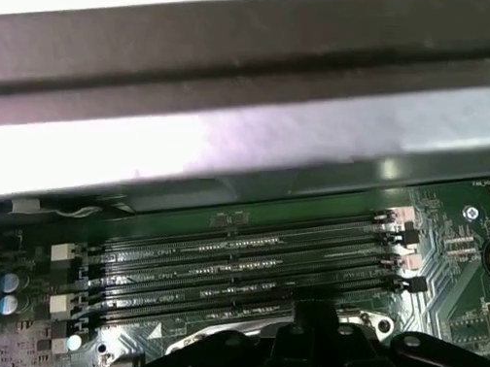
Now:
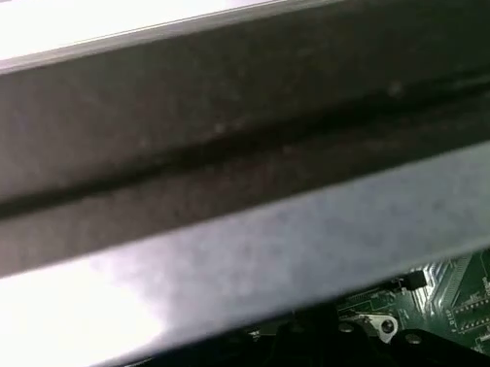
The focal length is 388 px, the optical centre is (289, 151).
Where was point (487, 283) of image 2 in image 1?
[484, 303]
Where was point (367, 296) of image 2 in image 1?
[368, 294]
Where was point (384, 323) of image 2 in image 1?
[381, 323]
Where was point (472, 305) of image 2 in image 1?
[467, 321]
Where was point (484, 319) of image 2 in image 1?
[477, 337]
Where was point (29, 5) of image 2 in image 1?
out of view
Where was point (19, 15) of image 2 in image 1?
out of view
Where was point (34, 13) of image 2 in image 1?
out of view
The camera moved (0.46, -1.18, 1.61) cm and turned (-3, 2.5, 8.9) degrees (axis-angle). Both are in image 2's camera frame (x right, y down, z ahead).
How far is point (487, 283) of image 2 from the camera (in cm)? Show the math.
Same point in image 1: (484, 303)
Lens distortion: small
Without the rotation = (484, 303) rotated by (3, -2.5, -8.9) degrees = (479, 248)
Shift in y = 248 − 283 = -35 px
Pixels from centre = 248 − 151 = 97 px
Depth = (focal length × move down − pixels from centre × move ahead) ÷ shift = (388 × (-1.18) − 97 × 1.61) ÷ (-35) = (-457.84 − 156.17) ÷ (-35) = -614.01 ÷ (-35) = 17.5 cm
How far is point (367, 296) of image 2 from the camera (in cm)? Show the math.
Same point in image 1: (368, 294)
Lens distortion: small
Without the rotation = (368, 294) rotated by (3, -2.5, -8.9) degrees = (368, 258)
Shift in y = 258 − 296 = -38 px
Pixels from centre = 258 − 151 = 107 px
Depth = (focal length × move down − pixels from centre × move ahead) ÷ shift = (388 × (-1.18) − 107 × 1.61) ÷ (-38) = (-457.84 − 172.27) ÷ (-38) = -630.11 ÷ (-38) = 16.6 cm
